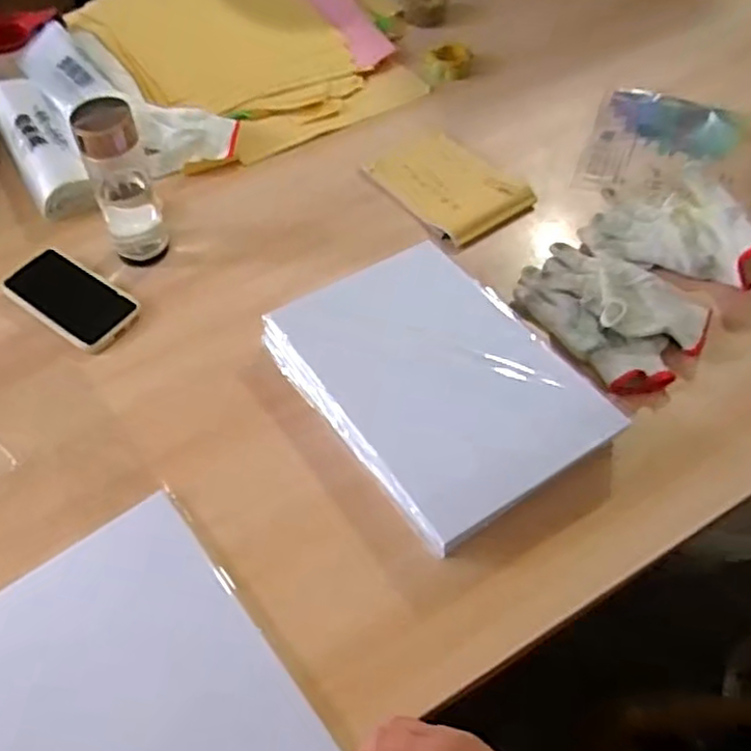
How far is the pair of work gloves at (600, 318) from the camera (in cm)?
74.0
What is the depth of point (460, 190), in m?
0.890
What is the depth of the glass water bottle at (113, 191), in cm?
78.5
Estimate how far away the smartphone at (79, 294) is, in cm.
80.0
